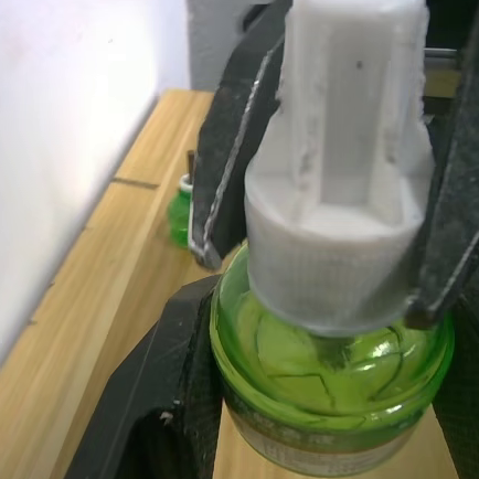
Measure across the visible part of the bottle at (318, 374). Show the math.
True size ≈ 3.7 cm
Opposite edges: (210, 337), (425, 412)
Size in the image = √((425 − 210)² + (412 − 337)²) = 228 px
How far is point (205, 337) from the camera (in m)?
0.070
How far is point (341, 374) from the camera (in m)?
0.063
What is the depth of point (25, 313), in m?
0.291
